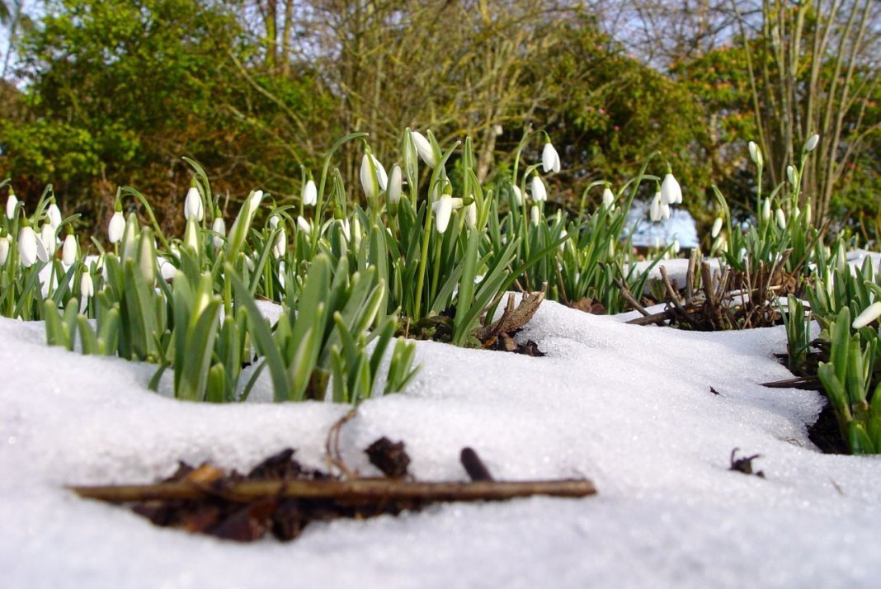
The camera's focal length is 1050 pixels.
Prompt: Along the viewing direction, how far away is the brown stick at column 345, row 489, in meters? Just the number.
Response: 0.35

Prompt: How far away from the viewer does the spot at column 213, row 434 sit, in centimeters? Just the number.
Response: 37

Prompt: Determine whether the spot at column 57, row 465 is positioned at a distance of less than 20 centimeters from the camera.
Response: no

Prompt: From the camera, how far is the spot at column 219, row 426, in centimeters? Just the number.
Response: 38

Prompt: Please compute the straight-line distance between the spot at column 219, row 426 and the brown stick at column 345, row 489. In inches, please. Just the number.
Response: 2

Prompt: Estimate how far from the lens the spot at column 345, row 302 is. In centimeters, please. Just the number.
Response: 44

